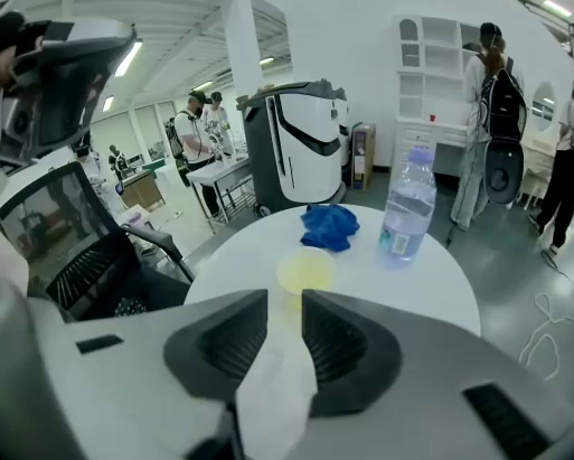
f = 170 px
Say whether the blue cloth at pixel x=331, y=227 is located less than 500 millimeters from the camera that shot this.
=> yes
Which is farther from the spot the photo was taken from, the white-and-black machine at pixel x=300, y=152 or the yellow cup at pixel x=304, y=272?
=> I think the white-and-black machine.
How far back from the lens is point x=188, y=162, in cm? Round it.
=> Roughly 161 centimeters from the viewpoint.
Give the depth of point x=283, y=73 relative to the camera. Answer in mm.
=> Approximately 3415 millimeters.
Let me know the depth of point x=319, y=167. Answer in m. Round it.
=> Maybe 1.05 meters.
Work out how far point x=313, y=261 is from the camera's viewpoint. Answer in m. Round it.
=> Point x=313, y=261 sits about 0.22 meters away.
